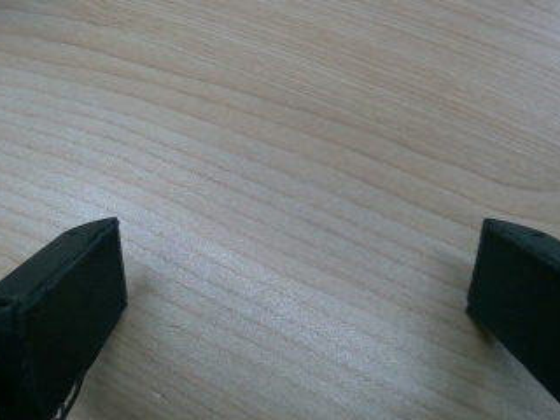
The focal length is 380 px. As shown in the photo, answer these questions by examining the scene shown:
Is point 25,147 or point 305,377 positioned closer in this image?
point 305,377

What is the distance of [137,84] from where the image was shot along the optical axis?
131 millimetres

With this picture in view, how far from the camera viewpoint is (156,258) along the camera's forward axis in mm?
103

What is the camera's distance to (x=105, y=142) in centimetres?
12.0

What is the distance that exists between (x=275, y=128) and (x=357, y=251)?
4.8 centimetres

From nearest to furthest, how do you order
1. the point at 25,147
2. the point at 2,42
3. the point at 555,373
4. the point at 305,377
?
the point at 555,373 < the point at 305,377 < the point at 25,147 < the point at 2,42

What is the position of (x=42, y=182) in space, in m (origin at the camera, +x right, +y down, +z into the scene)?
(-0.072, -0.008, 0.112)

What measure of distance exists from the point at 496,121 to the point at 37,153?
0.15 m

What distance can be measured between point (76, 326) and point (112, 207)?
5.1cm

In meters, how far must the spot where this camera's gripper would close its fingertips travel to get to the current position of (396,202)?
0.03

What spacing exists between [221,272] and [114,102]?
0.07 metres

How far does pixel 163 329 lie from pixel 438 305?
0.232 feet

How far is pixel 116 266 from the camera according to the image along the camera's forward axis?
3.13 inches

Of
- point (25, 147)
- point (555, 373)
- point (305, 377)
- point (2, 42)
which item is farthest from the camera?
point (2, 42)

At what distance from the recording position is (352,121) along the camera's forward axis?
4.99 inches

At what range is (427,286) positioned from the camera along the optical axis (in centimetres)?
10.2

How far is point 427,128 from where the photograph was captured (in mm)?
127

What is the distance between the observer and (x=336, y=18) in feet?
0.49

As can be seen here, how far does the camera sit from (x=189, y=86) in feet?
0.43

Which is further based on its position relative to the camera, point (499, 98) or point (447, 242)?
point (499, 98)

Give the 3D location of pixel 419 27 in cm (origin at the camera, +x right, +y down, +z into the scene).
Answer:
(5.4, -7.1, 14.9)

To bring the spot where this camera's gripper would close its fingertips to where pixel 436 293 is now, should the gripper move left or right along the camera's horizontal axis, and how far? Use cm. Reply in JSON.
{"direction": "right", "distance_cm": 3.7}

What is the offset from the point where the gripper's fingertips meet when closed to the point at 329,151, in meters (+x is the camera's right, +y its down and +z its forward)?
(0.012, -0.025, 0.008)

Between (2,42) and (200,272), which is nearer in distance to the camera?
(200,272)

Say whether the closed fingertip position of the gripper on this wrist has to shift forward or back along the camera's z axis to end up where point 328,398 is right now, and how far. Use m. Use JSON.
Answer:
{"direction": "back", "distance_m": 0.023}

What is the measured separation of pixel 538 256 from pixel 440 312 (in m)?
0.04

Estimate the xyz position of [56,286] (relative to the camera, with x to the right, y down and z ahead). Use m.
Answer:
(-0.036, 0.012, 0.060)
